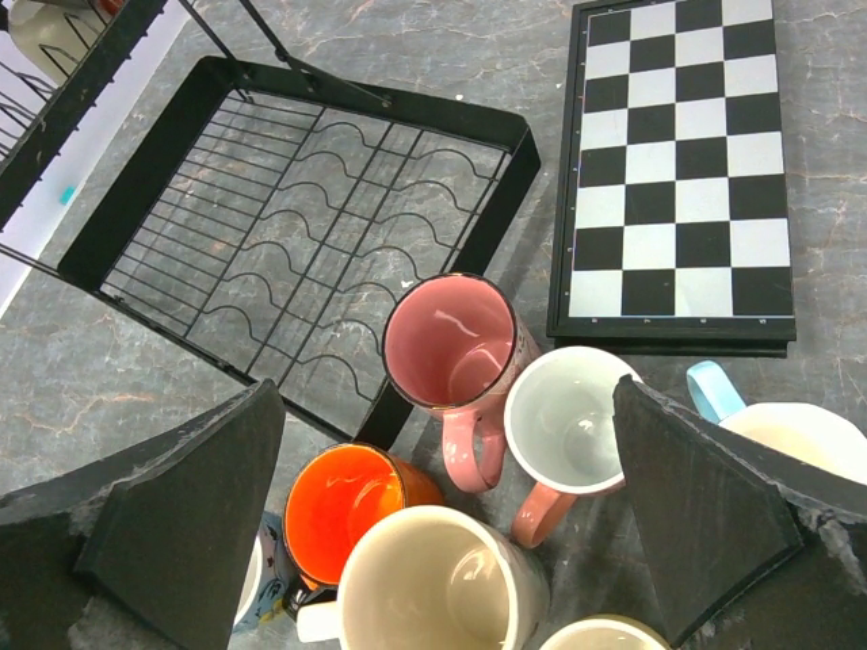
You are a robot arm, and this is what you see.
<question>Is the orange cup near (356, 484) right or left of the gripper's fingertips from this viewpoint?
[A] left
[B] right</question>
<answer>A</answer>
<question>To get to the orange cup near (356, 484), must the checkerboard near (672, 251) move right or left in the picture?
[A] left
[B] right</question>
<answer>A</answer>
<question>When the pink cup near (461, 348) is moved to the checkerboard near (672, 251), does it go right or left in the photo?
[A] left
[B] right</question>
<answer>B</answer>
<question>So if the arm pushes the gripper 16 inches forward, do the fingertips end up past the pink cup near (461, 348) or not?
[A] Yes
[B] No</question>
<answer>A</answer>
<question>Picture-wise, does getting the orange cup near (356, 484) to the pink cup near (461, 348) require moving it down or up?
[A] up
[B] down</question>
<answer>A</answer>
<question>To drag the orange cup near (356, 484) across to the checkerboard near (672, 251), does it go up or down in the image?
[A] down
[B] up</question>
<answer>B</answer>
